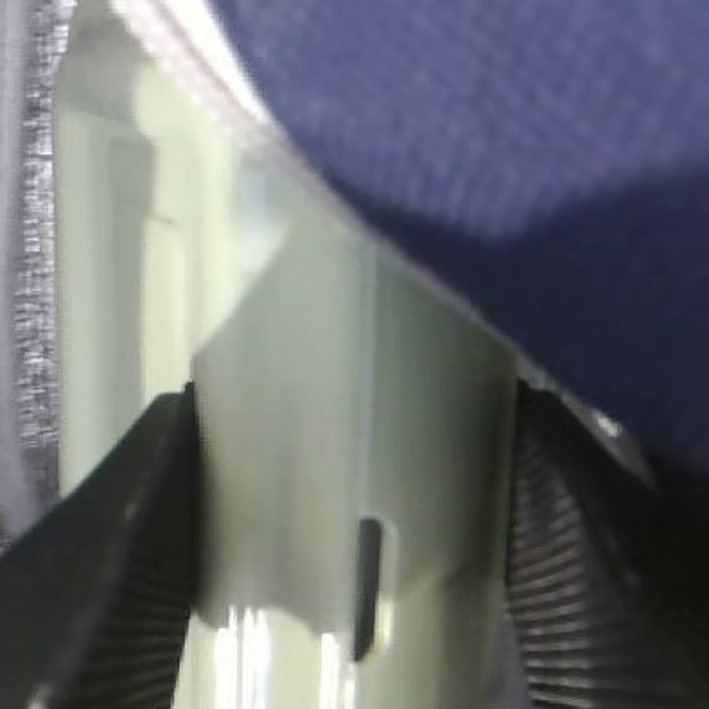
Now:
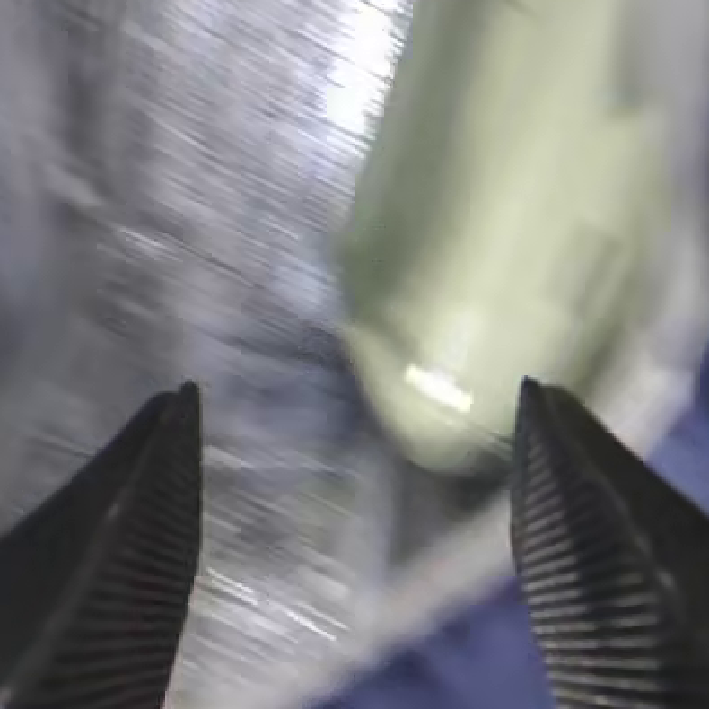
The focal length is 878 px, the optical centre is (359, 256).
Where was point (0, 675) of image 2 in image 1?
on the gripper
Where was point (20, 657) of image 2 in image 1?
on the gripper
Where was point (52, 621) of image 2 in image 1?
on the gripper
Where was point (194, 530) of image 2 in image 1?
on the gripper
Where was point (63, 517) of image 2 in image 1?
on the gripper
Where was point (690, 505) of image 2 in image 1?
on the gripper
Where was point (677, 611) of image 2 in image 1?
on the gripper
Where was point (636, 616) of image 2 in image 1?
on the gripper
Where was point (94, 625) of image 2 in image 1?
on the gripper
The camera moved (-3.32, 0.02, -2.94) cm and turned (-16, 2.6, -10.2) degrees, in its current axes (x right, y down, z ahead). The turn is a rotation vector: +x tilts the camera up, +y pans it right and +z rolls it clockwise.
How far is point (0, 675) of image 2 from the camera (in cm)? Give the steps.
In image 1: it moves with the camera, so can't triangulate
Estimated depth ≈ 6.0 cm
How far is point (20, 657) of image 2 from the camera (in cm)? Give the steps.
In image 1: it moves with the camera, so can't triangulate
Estimated depth ≈ 6.3 cm
